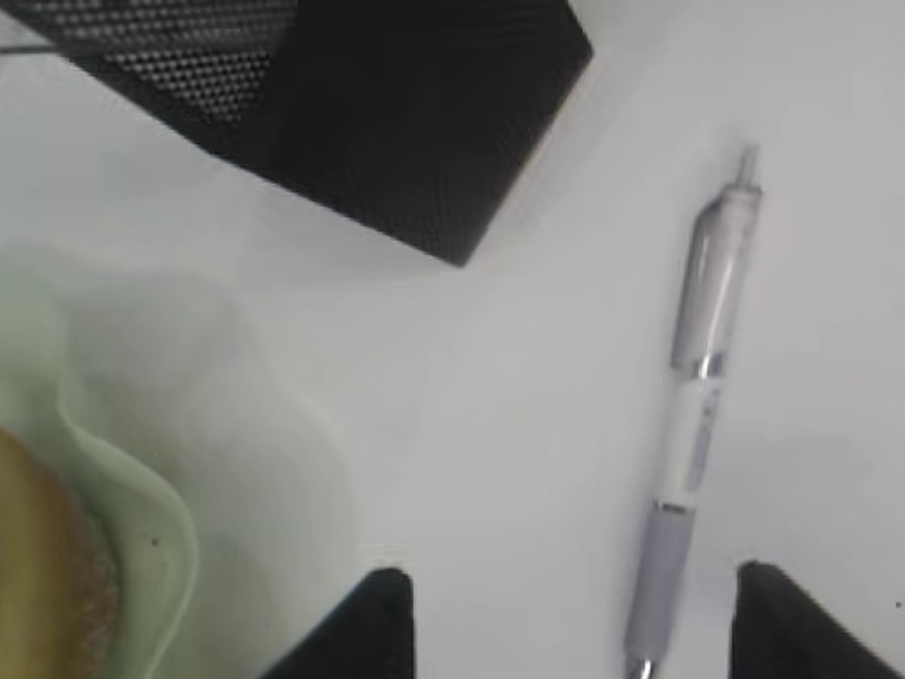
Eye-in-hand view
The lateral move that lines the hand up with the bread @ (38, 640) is 0.14 m to the left.
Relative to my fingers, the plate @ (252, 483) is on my left.
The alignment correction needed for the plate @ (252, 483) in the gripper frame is 0.09 m to the left and 0.05 m down.
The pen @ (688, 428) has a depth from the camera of 0.22 m.
